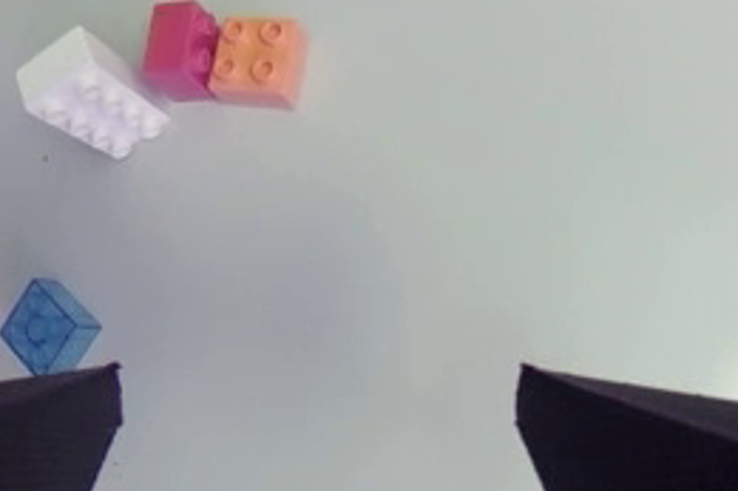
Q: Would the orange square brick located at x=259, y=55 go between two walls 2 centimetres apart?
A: Nope
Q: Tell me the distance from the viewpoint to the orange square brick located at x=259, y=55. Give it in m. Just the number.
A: 0.240
